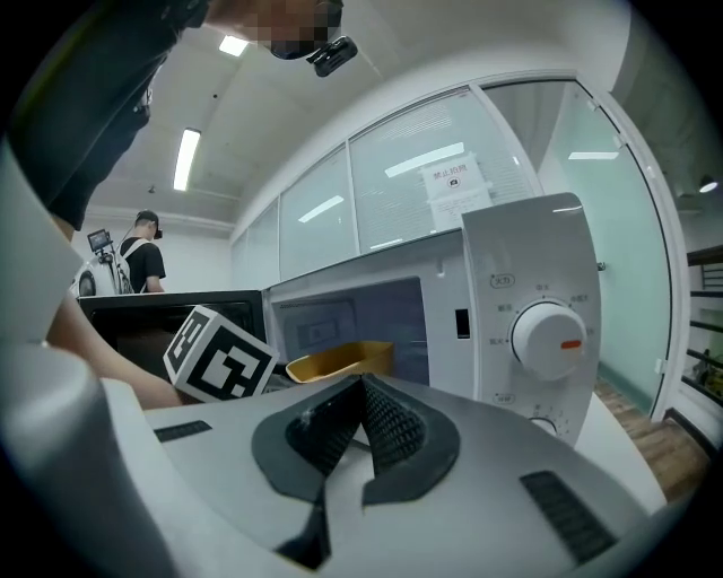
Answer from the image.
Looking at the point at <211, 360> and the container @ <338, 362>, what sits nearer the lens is the point at <211, 360>.
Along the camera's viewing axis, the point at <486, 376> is 8.8 cm out.
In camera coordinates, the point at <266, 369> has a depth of 13.1 cm.
